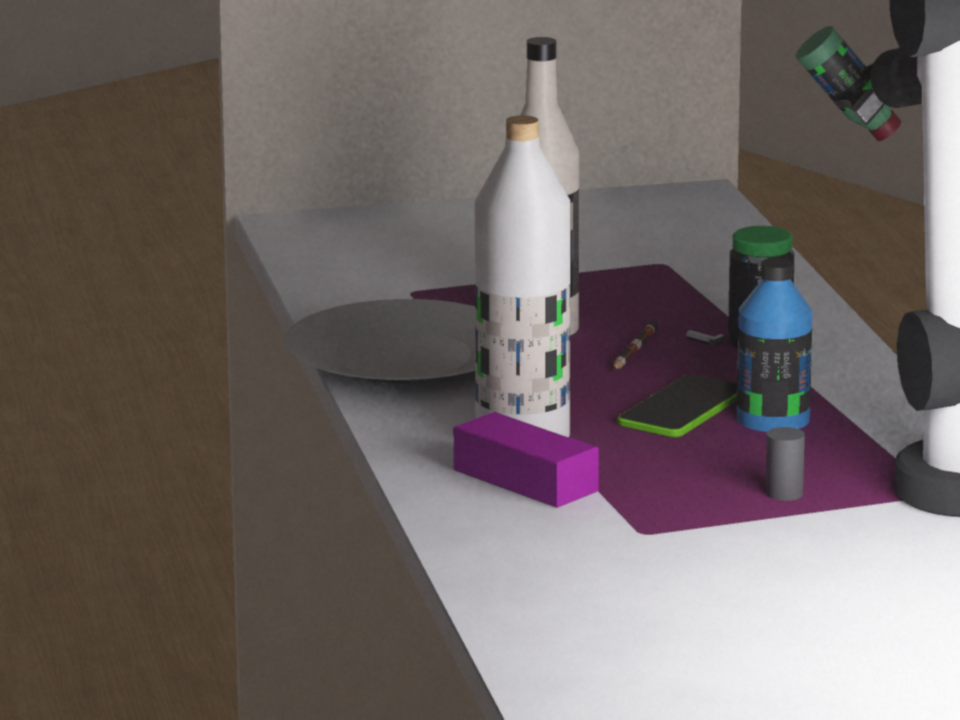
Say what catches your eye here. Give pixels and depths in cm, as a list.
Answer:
- bottle [523, 285]: 342.6 cm
- pen [635, 345]: 373.5 cm

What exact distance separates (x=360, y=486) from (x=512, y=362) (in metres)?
0.885

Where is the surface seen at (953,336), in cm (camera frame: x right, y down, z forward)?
(41.7, -2.1, 329.8)

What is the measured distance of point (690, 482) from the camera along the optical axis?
3.418 metres

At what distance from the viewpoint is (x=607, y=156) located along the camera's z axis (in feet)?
13.909

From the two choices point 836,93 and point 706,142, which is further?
point 706,142

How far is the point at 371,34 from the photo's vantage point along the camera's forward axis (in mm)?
4129

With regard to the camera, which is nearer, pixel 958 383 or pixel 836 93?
pixel 958 383

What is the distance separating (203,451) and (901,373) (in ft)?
7.907

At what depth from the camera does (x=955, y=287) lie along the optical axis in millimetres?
3298

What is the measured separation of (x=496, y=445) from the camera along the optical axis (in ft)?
11.145

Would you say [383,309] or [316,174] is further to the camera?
[316,174]

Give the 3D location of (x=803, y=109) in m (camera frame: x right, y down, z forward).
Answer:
(0.598, -0.463, 6.928)

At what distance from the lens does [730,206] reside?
13.732 feet

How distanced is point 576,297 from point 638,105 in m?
0.499

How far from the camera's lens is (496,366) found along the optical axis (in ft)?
11.356

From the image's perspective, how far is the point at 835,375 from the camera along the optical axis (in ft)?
12.069

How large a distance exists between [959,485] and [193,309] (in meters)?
3.059
